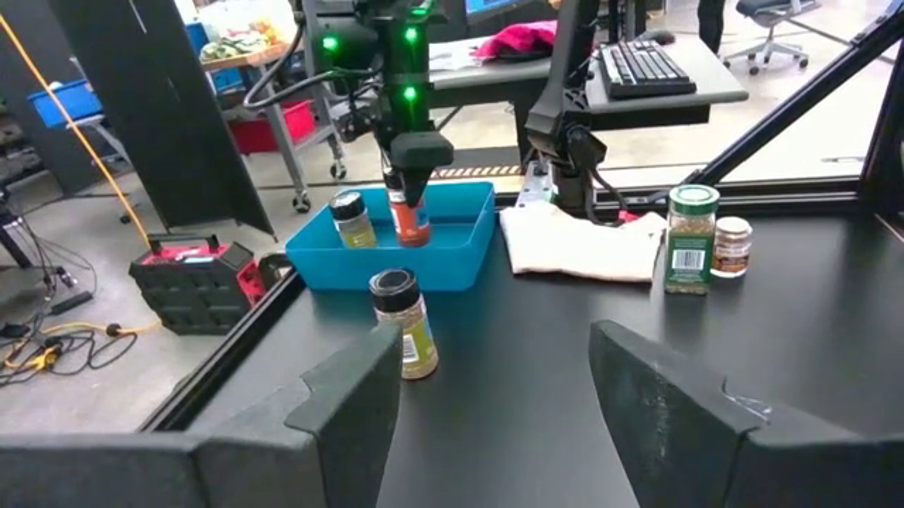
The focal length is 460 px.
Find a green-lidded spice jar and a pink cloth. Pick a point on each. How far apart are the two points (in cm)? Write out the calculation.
Green-lidded spice jar: at (692, 198), depth ≈ 44.3 cm
Pink cloth: at (526, 37), depth ≈ 94.0 cm
Offset across the image ≈ 40.7 cm
Depth offset = 94.0 − 44.3 = 49.7 cm
Straight-line distance = √(offset across the image² + depth offset²) = √(40.7² + 49.7²) = 64.2 cm
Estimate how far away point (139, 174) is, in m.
2.987
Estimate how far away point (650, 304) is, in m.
0.483
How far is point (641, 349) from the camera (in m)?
0.087
